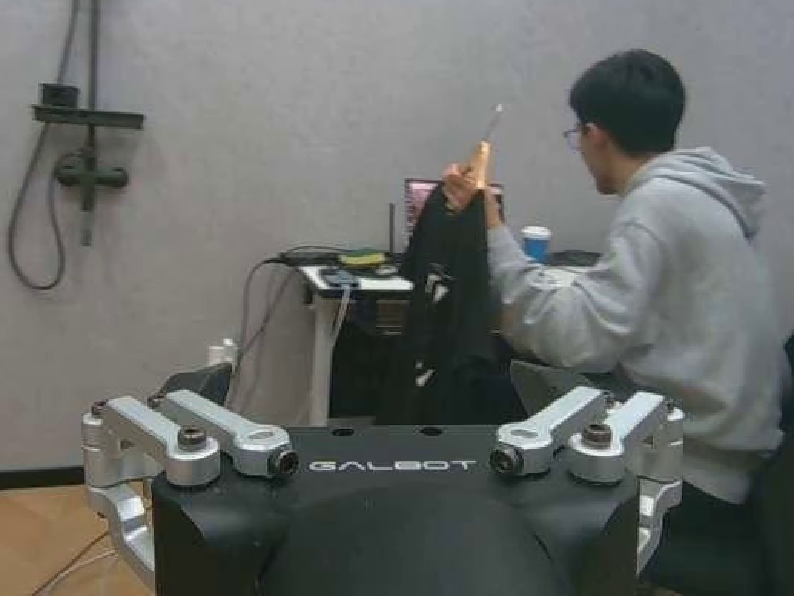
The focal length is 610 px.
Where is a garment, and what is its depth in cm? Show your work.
Position in the image: (671, 312)
Edges: (526, 351), (774, 317)
Size in pixels = √((774 - 526)² + (351 - 317)²) = 250 px
True size ≈ 40.3 cm
Distance from the camera = focal length × true size / size in pixels = 610 × 40.3 / 250 = 98.3 cm
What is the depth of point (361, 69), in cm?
186.9
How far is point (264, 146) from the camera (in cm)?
182.4
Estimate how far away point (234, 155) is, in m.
1.804
